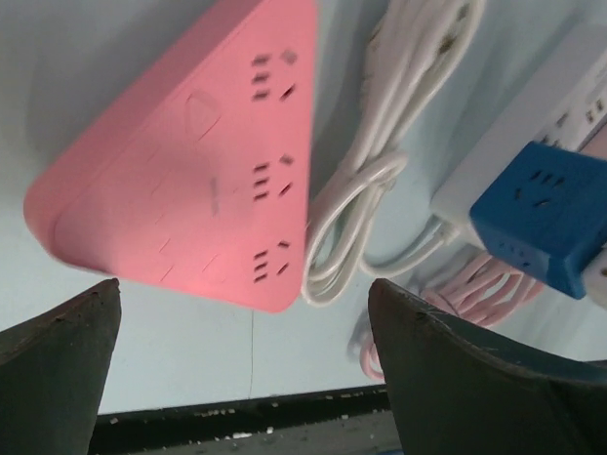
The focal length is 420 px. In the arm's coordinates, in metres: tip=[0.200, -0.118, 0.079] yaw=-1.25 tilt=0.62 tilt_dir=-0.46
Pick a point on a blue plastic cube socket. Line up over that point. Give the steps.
Blue plastic cube socket: pixel (562, 197)
Spot straight below the gripper: (211, 252)
Error right in the image ≈ 0.191 m
Error up in the image ≈ 0.002 m
Image right, in the arm's axes = (cos(yaw), sin(yaw)) = (cos(-1.25), sin(-1.25)) = (0.315, -0.949)
Image up, in the arm's axes = (-sin(yaw), cos(yaw)) = (0.949, 0.315)
Move = error right × image right + error up × image up = 0.191 × (0.315, -0.949) + 0.002 × (0.949, 0.315) = (0.062, -0.181) m
Target = tip + move = (0.200, -0.118) + (0.062, -0.181) = (0.262, -0.299) m
Distance to move = √(0.062² + (-0.181)²) = 0.191 m
Lined up already (within 0.02 m)? 0.191 ≥ 0.02, so no
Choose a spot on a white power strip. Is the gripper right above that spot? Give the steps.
White power strip: pixel (574, 90)
Spot straight below the gripper: (211, 252)
Error right in the image ≈ 0.248 m
Error up in the image ≈ 0.049 m
Image right, in the arm's axes = (cos(yaw), sin(yaw)) = (cos(-1.25), sin(-1.25)) = (0.315, -0.949)
Image up, in the arm's axes = (-sin(yaw), cos(yaw)) = (0.949, 0.315)
Move = error right × image right + error up × image up = 0.248 × (0.315, -0.949) + 0.049 × (0.949, 0.315) = (0.125, -0.220) m
Target = tip + move = (0.200, -0.118) + (0.125, -0.220) = (0.325, -0.338) m
Distance to move = √(0.125² + (-0.220)²) = 0.253 m
Lined up (within 0.02 m)? 0.253 ≥ 0.02, so no
